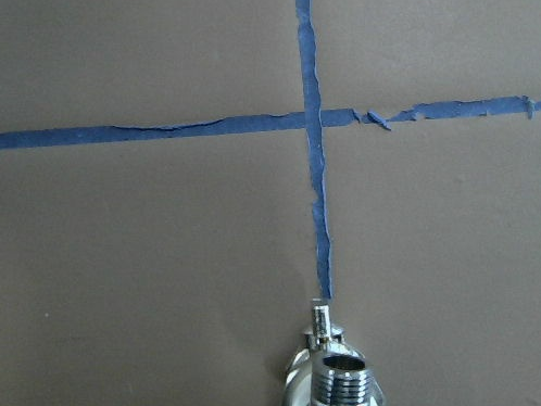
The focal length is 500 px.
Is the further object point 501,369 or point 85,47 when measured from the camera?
point 85,47

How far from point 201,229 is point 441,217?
137 mm

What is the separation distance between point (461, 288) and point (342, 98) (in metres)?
0.13

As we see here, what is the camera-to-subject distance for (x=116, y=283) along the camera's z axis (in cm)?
28.9

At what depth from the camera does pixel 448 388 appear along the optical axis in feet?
0.90

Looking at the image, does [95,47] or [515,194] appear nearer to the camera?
[515,194]

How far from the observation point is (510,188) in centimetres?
28.2

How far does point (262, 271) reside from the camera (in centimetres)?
28.5

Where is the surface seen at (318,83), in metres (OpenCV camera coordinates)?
(0.029, -0.071, 0.294)

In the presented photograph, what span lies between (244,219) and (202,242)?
0.089 feet

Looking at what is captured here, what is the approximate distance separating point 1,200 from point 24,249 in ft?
0.10

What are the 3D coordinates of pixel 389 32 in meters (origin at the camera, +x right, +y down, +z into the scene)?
(0.071, -0.102, 0.295)

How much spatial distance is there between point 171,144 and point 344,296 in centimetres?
13.3

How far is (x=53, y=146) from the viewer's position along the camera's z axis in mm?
299

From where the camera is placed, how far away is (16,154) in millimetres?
299

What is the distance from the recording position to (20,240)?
0.964 ft

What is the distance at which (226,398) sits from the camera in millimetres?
279

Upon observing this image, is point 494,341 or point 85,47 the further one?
point 85,47

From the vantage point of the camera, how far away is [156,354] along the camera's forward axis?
0.929 feet

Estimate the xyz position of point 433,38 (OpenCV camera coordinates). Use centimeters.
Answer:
(9.7, -9.8, 29.3)
